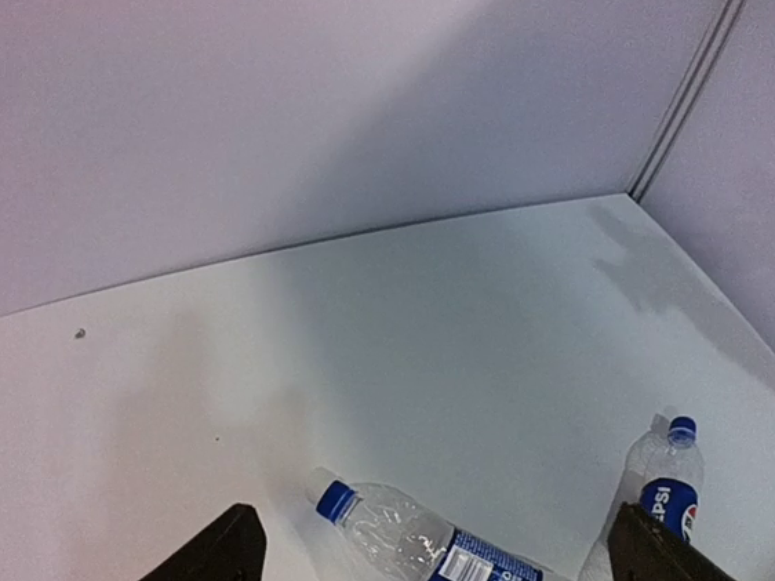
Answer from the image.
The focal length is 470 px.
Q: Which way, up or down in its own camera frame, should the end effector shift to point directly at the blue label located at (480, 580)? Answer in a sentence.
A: In my own camera frame, to point at the blue label located at (480, 580) I have to go down.
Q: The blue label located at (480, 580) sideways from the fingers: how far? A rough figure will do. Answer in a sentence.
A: The lateral shift required before the jaws line up with the blue label located at (480, 580) is 3 centimeters to the right.
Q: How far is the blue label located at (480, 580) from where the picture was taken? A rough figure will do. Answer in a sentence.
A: In this image, the depth of the blue label located at (480, 580) is roughly 28 centimeters.
